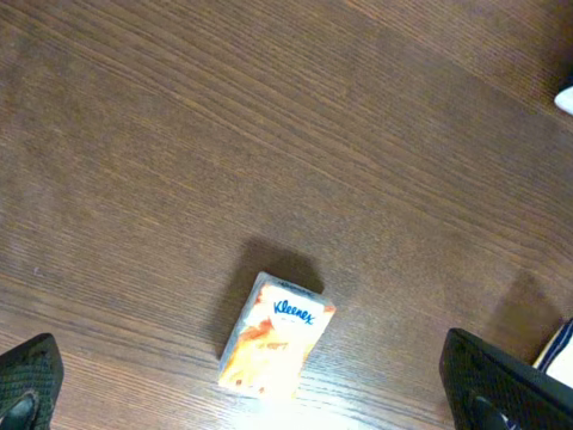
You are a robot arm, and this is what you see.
Operator: Locate a small tissue pack with one point.
Robot: (x=277, y=335)
Operator: Distance of point (x=106, y=220) from the lens, in inches? Tell me briefly.
Robot: 9.3 inches, roughly.
Operator: At what distance from the camera does point (x=336, y=410) appear, in inches? Tell me briefly.
Robot: I'd say 11.5 inches.
